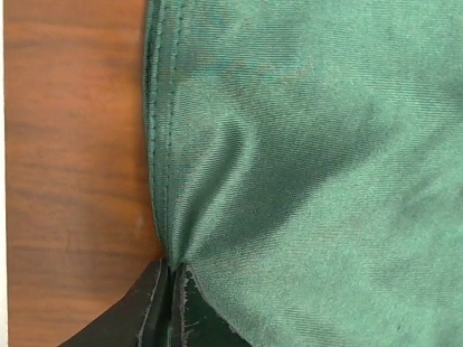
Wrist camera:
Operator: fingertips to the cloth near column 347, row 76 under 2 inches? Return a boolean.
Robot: false
